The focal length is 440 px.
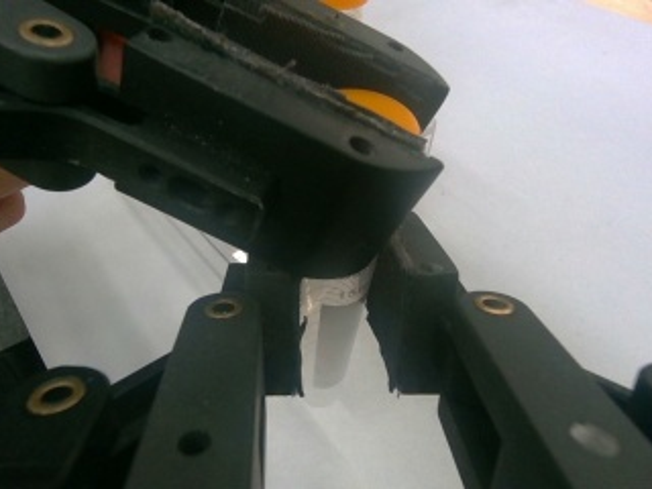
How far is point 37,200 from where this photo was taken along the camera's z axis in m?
0.243

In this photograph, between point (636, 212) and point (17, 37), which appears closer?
point (17, 37)

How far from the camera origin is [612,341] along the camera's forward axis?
0.655 ft

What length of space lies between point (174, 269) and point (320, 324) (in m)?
0.140

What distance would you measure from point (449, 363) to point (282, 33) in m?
0.069

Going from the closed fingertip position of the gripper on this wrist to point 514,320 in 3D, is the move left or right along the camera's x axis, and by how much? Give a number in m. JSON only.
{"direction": "right", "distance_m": 0.028}

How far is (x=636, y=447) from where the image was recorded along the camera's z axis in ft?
0.158

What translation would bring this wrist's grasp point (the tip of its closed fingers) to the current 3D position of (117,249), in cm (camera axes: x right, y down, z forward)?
(-11.1, -0.4, 11.0)

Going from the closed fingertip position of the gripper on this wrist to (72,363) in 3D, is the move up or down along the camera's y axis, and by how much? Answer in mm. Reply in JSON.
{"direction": "down", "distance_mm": 45}

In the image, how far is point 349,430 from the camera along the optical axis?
0.173 m

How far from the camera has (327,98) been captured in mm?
77

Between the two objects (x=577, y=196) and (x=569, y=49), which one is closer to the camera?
(x=577, y=196)

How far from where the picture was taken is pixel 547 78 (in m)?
0.329

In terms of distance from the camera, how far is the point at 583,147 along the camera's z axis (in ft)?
0.924

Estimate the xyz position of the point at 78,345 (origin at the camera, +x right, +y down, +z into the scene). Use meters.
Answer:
(-0.110, 0.045, 0.190)

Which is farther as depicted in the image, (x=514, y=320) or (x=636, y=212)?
(x=636, y=212)

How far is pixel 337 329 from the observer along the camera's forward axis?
0.328 feet

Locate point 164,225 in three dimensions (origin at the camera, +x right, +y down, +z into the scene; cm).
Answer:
(-8.8, -1.0, 23.4)

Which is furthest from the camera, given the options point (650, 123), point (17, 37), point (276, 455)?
point (650, 123)

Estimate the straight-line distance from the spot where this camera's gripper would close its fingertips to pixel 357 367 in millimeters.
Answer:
90

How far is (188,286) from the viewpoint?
211mm

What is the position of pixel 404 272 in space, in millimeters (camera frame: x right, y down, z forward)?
(13, 5, 78)

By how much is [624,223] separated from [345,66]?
221 millimetres

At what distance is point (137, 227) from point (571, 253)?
0.225m

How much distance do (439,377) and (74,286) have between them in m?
0.190

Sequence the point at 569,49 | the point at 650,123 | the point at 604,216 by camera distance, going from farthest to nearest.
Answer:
the point at 569,49, the point at 650,123, the point at 604,216

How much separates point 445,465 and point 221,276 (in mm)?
126
